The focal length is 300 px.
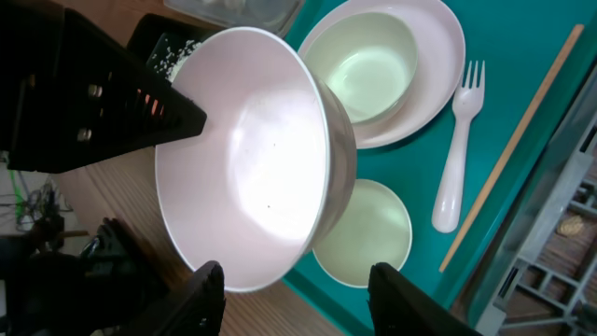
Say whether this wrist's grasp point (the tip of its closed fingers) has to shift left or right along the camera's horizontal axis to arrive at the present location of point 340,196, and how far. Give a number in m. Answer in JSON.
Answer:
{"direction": "right", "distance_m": 0.019}

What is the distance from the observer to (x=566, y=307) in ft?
0.68

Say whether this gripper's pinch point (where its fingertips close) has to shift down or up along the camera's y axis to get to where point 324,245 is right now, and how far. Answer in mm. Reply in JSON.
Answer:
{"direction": "down", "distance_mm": 25}

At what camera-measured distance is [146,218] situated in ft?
1.53

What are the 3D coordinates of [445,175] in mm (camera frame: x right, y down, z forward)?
(136, 9, 273)

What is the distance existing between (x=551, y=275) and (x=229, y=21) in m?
0.48

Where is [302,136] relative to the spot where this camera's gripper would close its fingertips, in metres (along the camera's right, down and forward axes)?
(0.004, -0.051, 0.071)

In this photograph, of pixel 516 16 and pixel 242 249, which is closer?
pixel 242 249

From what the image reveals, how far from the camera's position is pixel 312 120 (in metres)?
0.16

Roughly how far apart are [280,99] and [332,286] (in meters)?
0.21

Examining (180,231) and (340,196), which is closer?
(340,196)

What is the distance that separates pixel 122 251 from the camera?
42.4 centimetres

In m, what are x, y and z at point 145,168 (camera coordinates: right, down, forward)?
(-0.246, 0.003, 0.496)

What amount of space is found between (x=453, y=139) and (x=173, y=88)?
0.24 meters

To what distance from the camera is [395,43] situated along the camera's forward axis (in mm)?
308

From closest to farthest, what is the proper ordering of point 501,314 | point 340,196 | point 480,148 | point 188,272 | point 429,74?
point 340,196
point 501,314
point 480,148
point 429,74
point 188,272

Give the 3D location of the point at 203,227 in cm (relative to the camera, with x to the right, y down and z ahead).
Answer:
(-5.4, 3.6, 17.7)

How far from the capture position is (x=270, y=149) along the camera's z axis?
0.18m

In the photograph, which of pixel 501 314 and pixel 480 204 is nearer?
pixel 501 314

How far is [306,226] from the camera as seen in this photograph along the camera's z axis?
0.16 meters

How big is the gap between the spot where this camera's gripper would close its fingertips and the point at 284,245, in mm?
71

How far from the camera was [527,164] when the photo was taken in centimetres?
24.2

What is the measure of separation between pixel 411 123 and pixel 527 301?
0.17 m

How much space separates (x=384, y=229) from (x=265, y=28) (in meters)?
0.33

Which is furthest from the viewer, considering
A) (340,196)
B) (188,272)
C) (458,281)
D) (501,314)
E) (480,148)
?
(188,272)

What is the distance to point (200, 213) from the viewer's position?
18.2 centimetres

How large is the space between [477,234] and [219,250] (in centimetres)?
21.0
